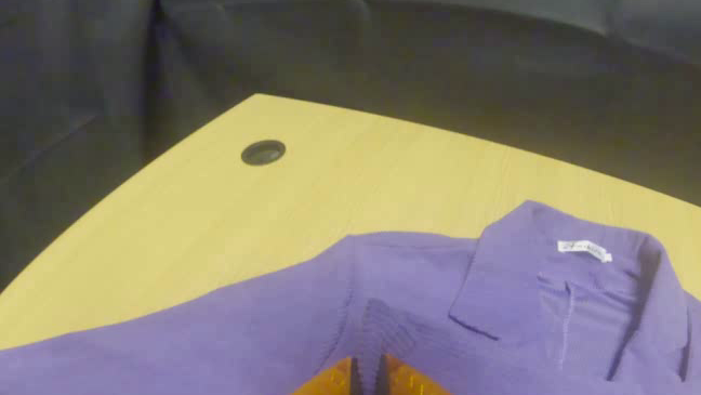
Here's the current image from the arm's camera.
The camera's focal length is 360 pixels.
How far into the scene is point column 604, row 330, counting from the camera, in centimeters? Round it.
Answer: Point column 604, row 330 sits about 18 centimeters away.
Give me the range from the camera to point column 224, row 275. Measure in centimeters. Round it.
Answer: Maybe 25 centimeters.
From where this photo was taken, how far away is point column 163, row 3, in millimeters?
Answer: 568 millimeters from the camera.
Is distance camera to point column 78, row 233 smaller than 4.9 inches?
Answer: No
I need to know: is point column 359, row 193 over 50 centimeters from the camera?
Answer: No
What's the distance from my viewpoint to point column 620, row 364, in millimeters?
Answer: Point column 620, row 364 sits about 151 millimeters away.
